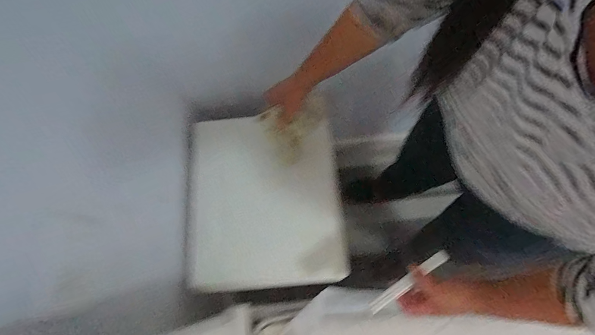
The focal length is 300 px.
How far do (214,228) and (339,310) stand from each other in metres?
0.363

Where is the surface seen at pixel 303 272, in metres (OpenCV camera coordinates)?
(0.015, 0.256, 0.735)

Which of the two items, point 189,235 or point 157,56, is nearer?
point 157,56

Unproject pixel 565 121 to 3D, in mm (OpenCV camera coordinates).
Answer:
(177, -31, 200)

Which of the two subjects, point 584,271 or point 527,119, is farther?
point 584,271

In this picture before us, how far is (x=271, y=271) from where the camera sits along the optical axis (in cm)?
73.6

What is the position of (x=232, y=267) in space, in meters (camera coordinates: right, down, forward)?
(-0.159, 0.244, 0.739)

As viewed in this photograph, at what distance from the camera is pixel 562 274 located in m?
0.353

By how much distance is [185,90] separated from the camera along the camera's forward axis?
661mm

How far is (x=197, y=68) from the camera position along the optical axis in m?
0.629

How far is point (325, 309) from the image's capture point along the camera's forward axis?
688 mm

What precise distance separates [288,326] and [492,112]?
615 mm

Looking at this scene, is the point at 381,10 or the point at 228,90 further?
the point at 228,90

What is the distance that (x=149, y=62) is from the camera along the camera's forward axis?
0.568 meters

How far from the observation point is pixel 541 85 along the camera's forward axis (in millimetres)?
204

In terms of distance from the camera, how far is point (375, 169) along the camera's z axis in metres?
0.777

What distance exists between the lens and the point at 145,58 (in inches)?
21.80

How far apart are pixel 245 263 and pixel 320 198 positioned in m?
0.247

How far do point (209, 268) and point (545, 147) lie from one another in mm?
692

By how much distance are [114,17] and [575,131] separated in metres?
0.559

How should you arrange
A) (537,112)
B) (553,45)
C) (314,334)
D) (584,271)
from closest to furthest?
1. (553,45)
2. (537,112)
3. (584,271)
4. (314,334)

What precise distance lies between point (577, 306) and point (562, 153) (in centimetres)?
24.1

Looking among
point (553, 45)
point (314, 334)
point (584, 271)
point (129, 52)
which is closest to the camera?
point (553, 45)
